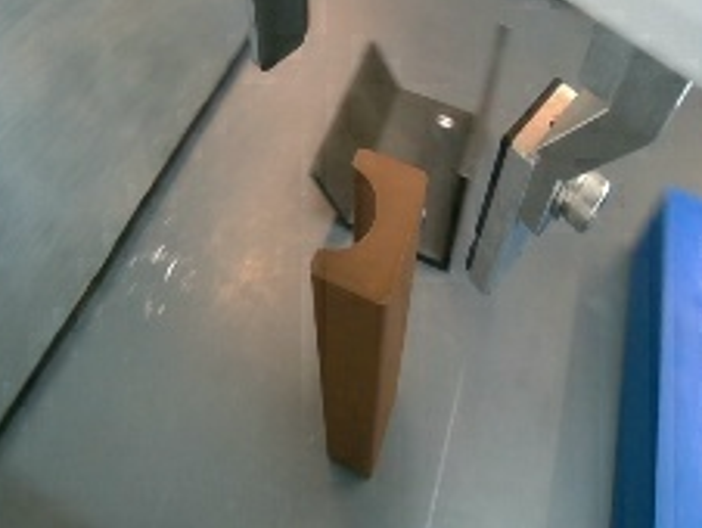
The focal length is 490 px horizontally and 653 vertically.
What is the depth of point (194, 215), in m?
0.37
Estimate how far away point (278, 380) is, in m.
0.31
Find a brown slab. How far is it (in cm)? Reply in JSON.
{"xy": [361, 293], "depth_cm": 16.3}
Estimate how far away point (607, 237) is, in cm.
35.7
